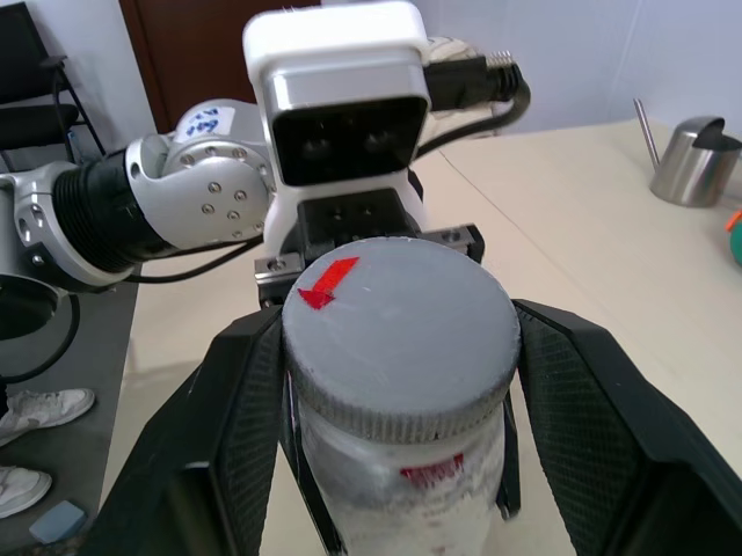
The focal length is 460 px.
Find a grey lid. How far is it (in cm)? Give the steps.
Pixel: (406, 359)
Edge pixels: (285, 340), (518, 340)
Span in pixels = 518 − 285 = 233 px
True span ≈ 4.6 cm
Distance = focal length × true span / span in pixels = 460 × 4.6 / 233 = 9.1 cm
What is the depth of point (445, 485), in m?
0.09
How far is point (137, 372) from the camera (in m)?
0.35
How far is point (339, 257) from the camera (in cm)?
10.8
